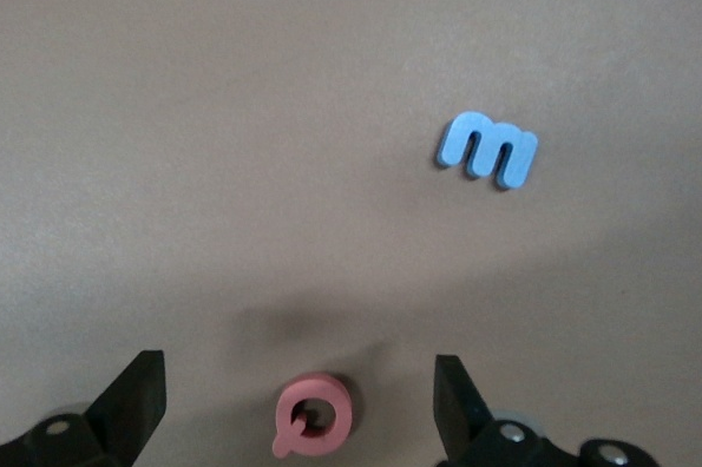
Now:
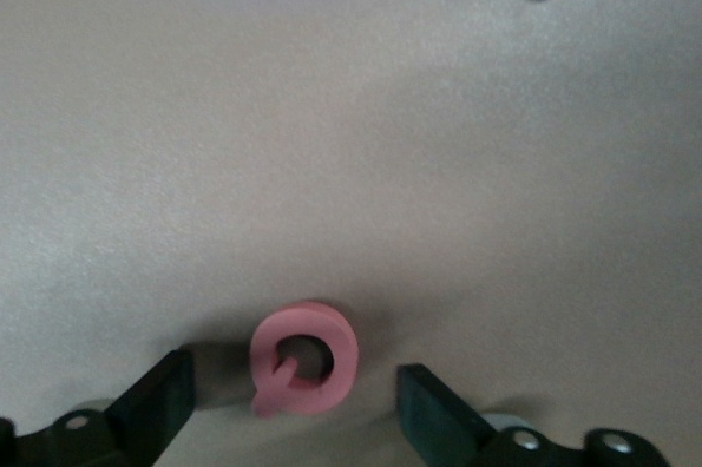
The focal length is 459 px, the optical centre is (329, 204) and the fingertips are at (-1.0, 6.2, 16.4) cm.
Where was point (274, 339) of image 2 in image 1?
[294, 401]
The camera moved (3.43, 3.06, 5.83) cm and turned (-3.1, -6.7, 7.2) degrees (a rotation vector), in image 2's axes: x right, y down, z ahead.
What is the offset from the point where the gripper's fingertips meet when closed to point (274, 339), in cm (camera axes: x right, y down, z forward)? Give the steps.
Same point in image 1: (294, 401)
Lens distortion: small
Without the rotation = (294, 401) rotated by (3.1, 6.7, -7.2) degrees = (371, 372)
Disparity in x = 371 - 274 = 97 px
Pixels from centre = 371 - 329 = 42 px
Depth = (focal length × move right - pixels from centre × move ahead) / disparity = (459 × 3.43 - 42 × 5.83) / 97 = (1574.37 - 244.86) / 97 = 1329.51 / 97 = 13.7 cm
Right of the camera = (x - centre x) × depth / focal length = (274 - 329) × 13.7 / 459 = -1.6 cm
Down from the camera = (y - centre y) × depth / focal length = (339 - 204) × 13.7 / 459 = 4.0 cm
From the fingertips = (right, down, depth) - fingertips = (-1.6, 4.0, 13.7) - (-1.0, 6.2, 16.4) = (-0.6, -2.2, -2.7) cm
Between the fingers? no
